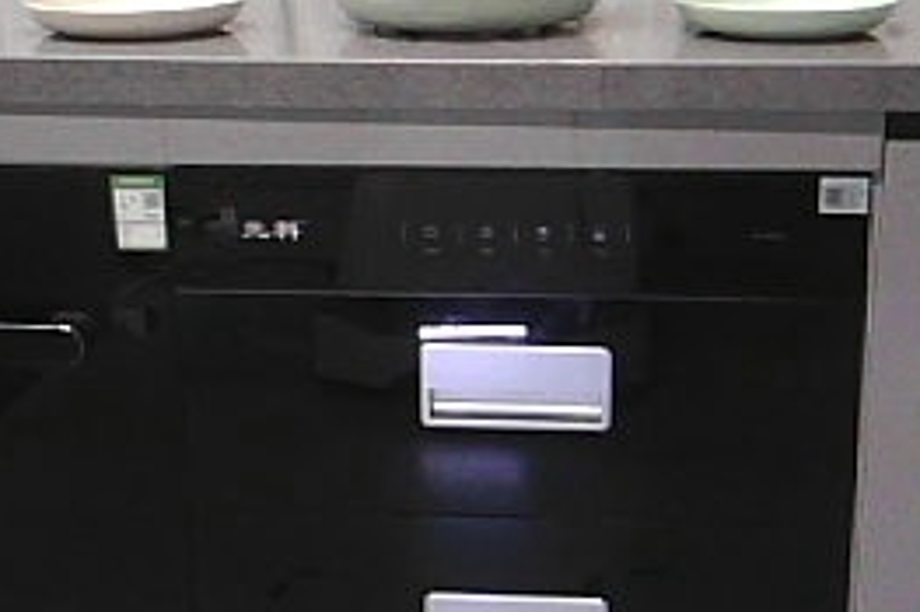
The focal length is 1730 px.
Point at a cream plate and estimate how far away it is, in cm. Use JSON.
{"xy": [85, 12], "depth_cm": 148.2}
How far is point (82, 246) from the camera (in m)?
1.477
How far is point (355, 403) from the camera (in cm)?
150.6
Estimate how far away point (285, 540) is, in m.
1.555
